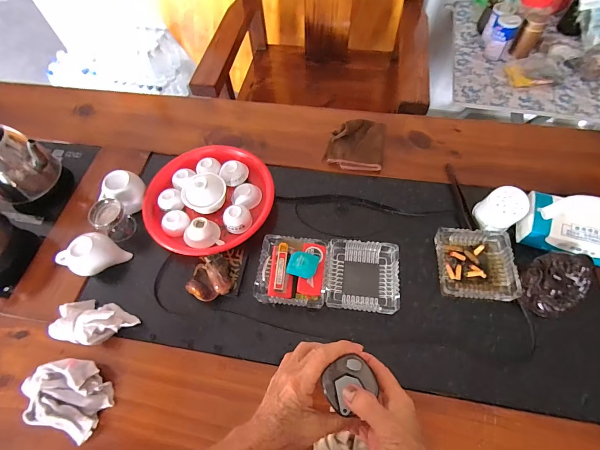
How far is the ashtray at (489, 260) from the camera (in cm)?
56.8
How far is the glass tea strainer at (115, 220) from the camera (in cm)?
63.1
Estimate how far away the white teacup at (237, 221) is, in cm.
63.3
